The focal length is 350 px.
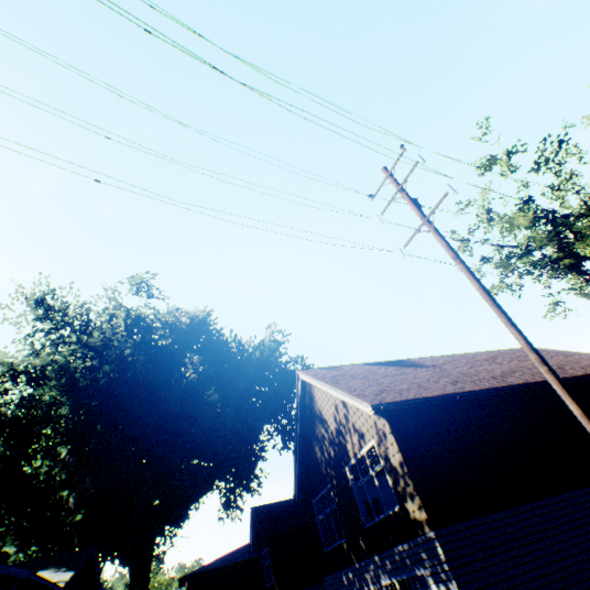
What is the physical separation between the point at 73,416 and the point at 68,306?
995cm

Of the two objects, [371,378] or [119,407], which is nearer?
[371,378]

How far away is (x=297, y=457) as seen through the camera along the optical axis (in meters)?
18.6

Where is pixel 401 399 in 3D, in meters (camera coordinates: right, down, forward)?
(3.53, 3.47, 12.13)

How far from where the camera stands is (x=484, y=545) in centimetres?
993

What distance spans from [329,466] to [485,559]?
714 cm

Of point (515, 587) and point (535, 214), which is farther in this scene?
point (535, 214)

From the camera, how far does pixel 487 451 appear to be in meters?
11.8

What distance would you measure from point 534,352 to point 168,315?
32.2 meters

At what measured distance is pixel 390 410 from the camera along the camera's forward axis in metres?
11.9

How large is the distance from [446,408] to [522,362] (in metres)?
8.19

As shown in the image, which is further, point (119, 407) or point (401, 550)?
point (119, 407)

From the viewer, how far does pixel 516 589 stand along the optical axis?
371 inches

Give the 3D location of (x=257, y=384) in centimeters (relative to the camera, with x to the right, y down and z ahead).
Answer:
(-397, 923, 3671)

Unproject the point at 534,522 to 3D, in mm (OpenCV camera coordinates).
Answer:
(6813, 6478, 10671)

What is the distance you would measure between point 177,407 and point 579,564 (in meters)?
26.9

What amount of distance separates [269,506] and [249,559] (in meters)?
20.9

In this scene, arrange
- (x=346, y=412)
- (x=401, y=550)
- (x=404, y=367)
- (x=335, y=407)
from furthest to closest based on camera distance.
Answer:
(x=404, y=367)
(x=335, y=407)
(x=346, y=412)
(x=401, y=550)

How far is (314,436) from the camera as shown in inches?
689

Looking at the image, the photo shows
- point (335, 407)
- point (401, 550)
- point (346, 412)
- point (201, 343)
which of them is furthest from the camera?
point (201, 343)

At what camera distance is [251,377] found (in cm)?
3299

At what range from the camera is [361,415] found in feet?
43.1

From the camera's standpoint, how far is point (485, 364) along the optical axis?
700 inches
